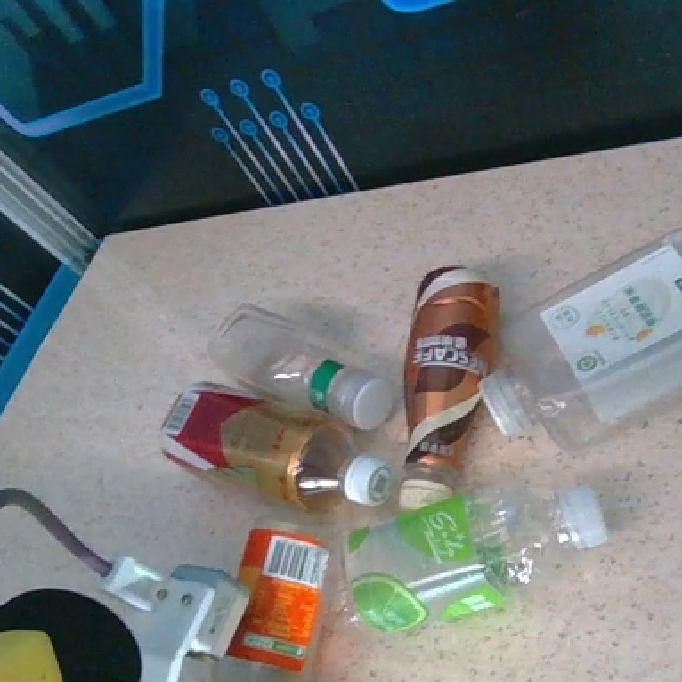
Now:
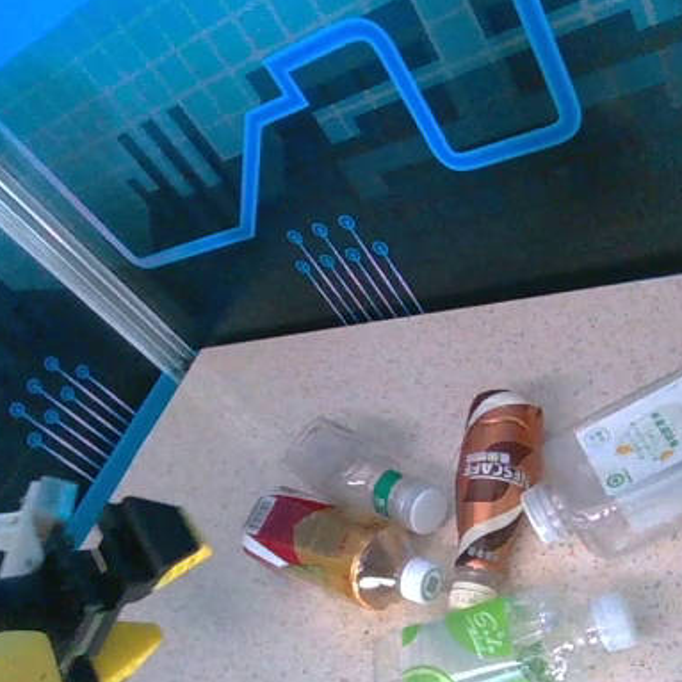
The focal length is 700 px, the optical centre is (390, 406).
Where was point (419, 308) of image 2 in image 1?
[353, 185]
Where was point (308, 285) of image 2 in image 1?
[227, 158]
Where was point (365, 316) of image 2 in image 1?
[293, 194]
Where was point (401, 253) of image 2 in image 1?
[334, 118]
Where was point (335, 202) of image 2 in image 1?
[257, 52]
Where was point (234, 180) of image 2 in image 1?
[133, 22]
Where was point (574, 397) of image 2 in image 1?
[531, 279]
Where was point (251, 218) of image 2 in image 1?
[157, 72]
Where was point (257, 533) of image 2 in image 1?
[178, 434]
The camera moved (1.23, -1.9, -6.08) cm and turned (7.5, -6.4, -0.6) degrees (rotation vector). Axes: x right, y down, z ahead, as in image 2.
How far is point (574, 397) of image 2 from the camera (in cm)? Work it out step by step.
Match in image 1: (531, 279)
Lens distortion: small
Without the rotation = (531, 279) rotated by (-7.5, 6.4, 0.6) degrees = (613, 372)
Disparity in x = 613 − 574 = 39 px
Pixels from centre = 613 − 390 = 223 px
Depth = (focal length × move right − pixels from centre × move ahead) ÷ disparity = (700 × 1.23 − 223 × (-6.08)) ÷ 39 = (861 − (-1355.84)) ÷ 39 = 2216.84 ÷ 39 = 56.8 cm
